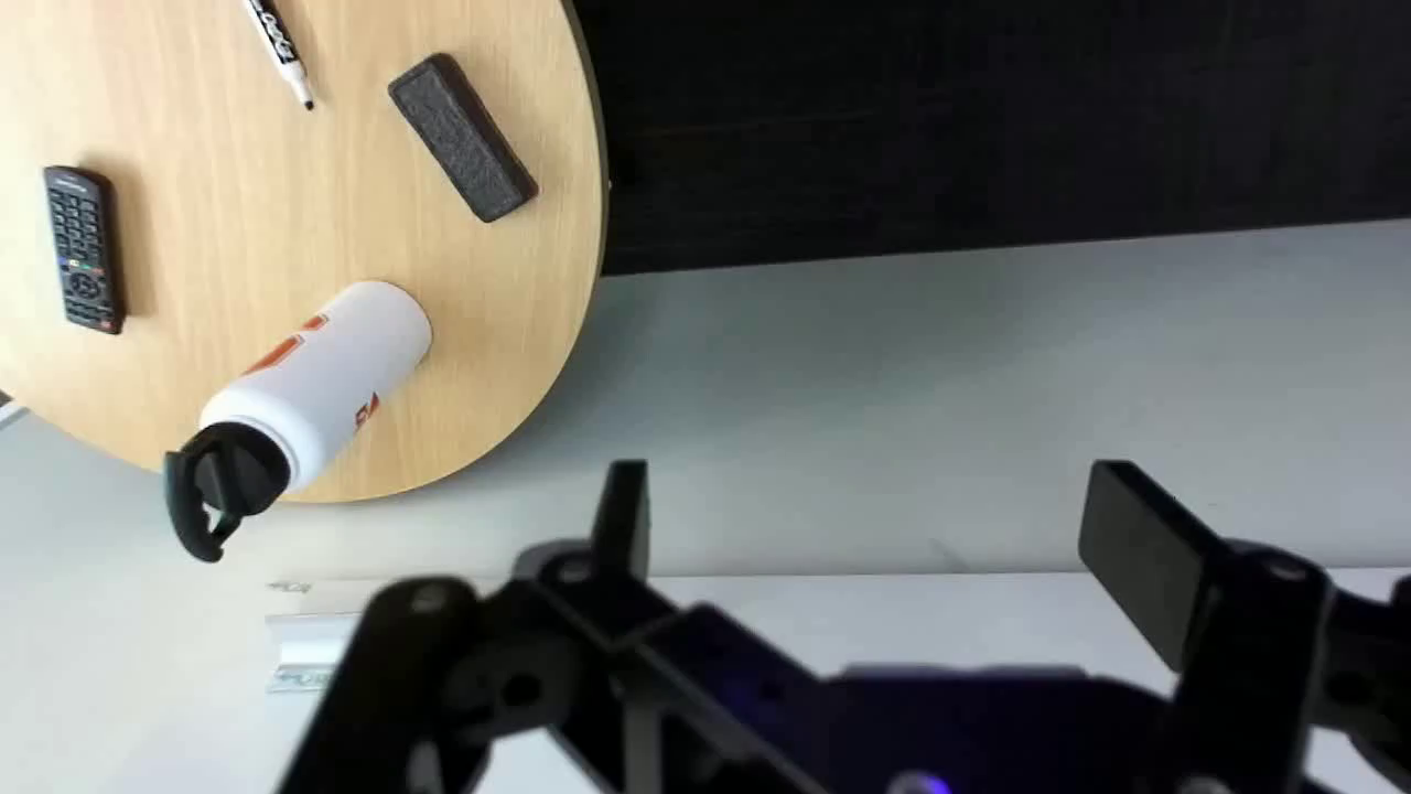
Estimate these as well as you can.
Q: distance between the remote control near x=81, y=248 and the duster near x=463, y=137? 41.2 centimeters
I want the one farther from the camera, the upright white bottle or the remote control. the remote control
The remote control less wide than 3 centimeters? no
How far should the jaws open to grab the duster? 5.5 centimeters
